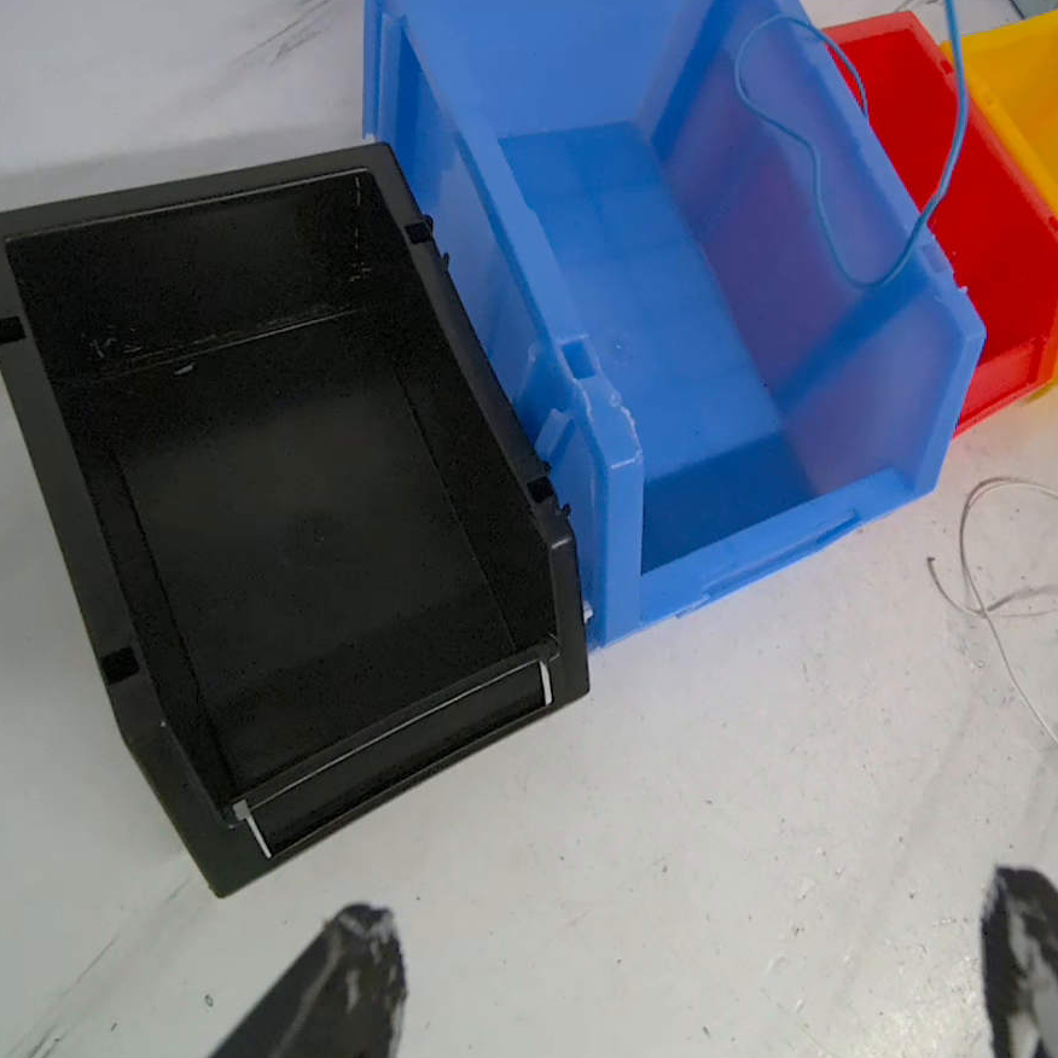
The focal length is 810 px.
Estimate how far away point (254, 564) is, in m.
0.280
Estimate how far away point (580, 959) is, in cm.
27.6
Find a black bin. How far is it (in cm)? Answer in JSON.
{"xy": [273, 542], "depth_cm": 28.4}
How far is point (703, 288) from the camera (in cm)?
38.4
